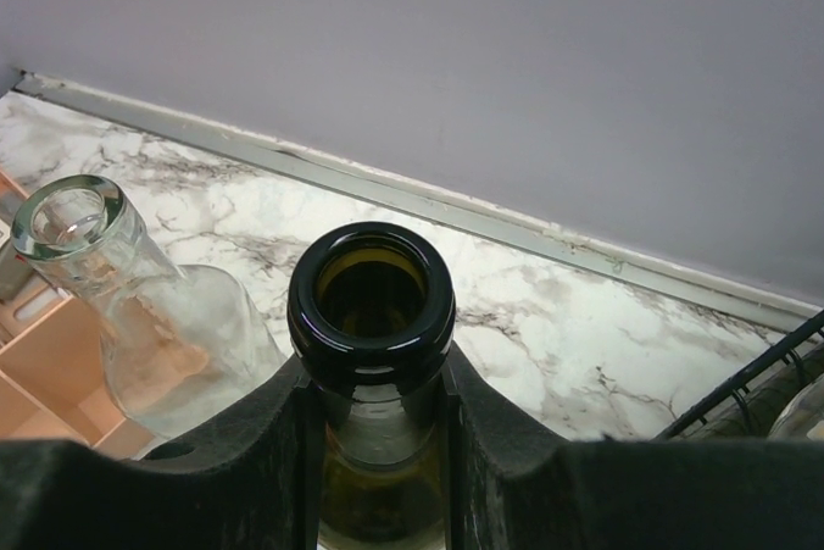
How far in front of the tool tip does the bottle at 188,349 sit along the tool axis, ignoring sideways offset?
Measured along the approach axis, the fingertips are short of the bottle at 188,349 by 1.7 cm.

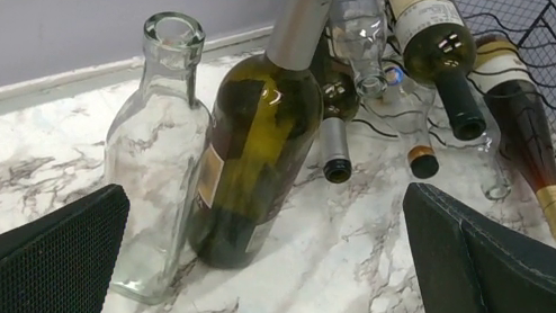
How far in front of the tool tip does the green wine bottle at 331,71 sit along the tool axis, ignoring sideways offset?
Measured along the approach axis, the fingertips are short of the green wine bottle at 331,71 by 32.6 cm.

